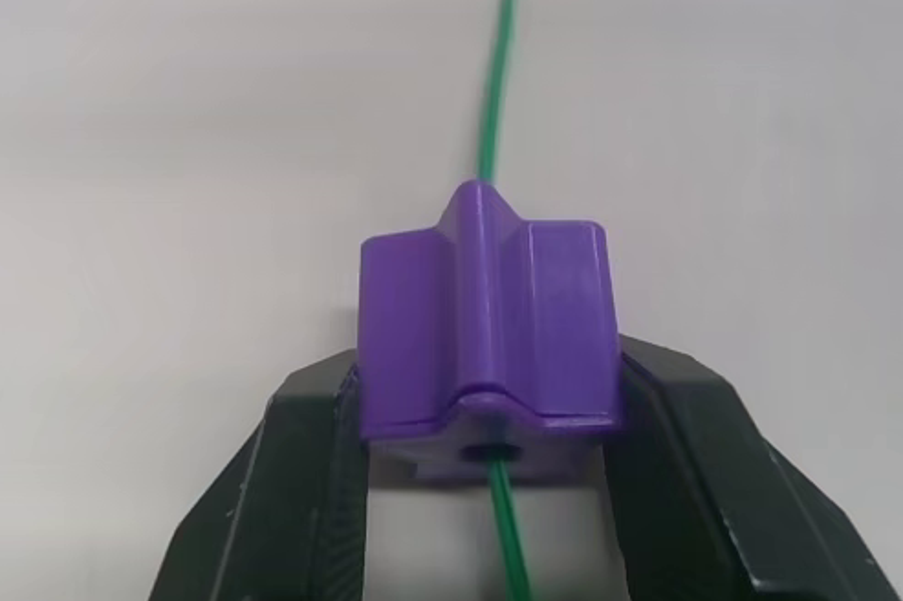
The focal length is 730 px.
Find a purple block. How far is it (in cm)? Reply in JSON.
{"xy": [489, 347], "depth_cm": 7.9}
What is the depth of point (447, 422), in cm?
8.0
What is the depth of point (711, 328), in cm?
10.6
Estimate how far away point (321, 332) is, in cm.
11.1
